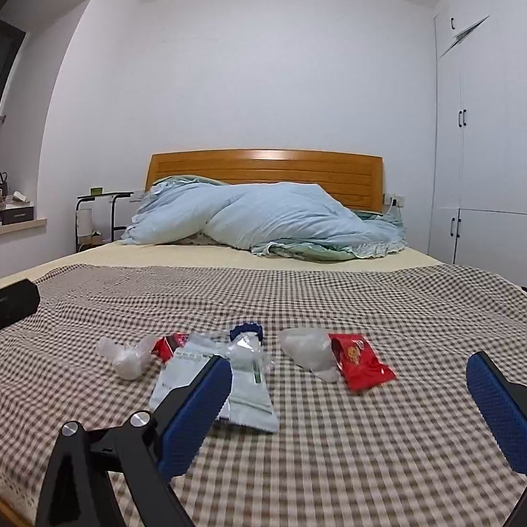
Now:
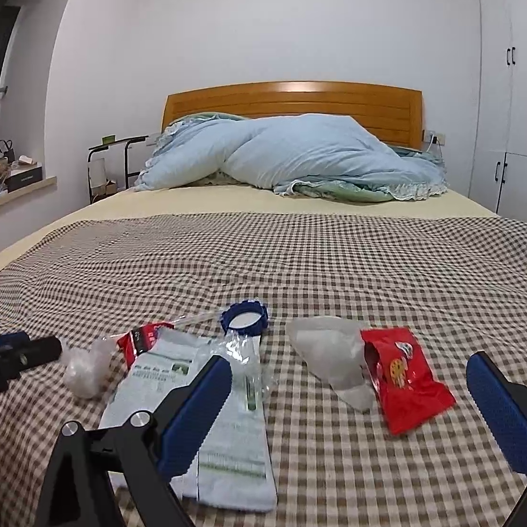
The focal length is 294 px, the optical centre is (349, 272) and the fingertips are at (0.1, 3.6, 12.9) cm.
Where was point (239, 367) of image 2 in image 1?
[248, 353]
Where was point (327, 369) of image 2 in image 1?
[307, 357]
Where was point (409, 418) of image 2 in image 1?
[362, 382]
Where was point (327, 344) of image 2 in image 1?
[306, 340]
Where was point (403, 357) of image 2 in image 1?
[357, 347]
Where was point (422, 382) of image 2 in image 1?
[371, 363]
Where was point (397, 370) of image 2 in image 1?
[352, 353]
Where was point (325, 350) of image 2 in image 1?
[305, 345]
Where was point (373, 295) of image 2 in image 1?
[338, 321]
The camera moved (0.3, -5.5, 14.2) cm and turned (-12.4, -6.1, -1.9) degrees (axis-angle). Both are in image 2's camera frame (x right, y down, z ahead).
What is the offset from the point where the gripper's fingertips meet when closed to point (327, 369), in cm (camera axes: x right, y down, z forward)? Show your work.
Match in image 1: (307, 357)
Lens distortion: small
Corrected for the turn = (307, 357) rotated by (12.4, 6.1, 1.9) degrees = (338, 290)
Shift in y = 290 − 369 = -79 px
Pixels from centre = 290 − 272 = 18 px
Depth = (focal length × move down − pixels from centre × move ahead) / shift = (294 × (-5.5) − 18 × 14.2) / (-79) = (-1617 − 255.6) / (-79) = -1872.6 / (-79) = 23.7 cm
Right of the camera ≈ -1.9 cm
Down from the camera ≈ 8.2 cm
Offset = (right, down, depth) − fingertips = (-1.9, 8.2, 23.7) − (0.1, 3.6, 12.9) = (-2.0, 4.6, 10.8) cm
Between the fingers? no
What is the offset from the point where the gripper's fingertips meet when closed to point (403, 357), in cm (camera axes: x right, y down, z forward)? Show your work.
Match in image 1: (357, 347)
Lens distortion: small
Corrected for the turn = (357, 347) rotated by (12.4, 6.1, 1.9) degrees = (387, 283)
Shift in y = 283 − 357 = -74 px
Pixels from centre = 283 − 272 = 11 px
Depth = (focal length × move down − pixels from centre × move ahead) / shift = (294 × (-5.5) − 11 × 14.2) / (-74) = (-1617 − 156.2) / (-74) = -1773.2 / (-74) = 24.0 cm
Right of the camera ≈ 4.6 cm
Down from the camera ≈ 7.3 cm
Offset = (right, down, depth) − fingertips = (4.6, 7.3, 24.0) − (0.1, 3.6, 12.9) = (4.5, 3.7, 11.1) cm
Between the fingers? no
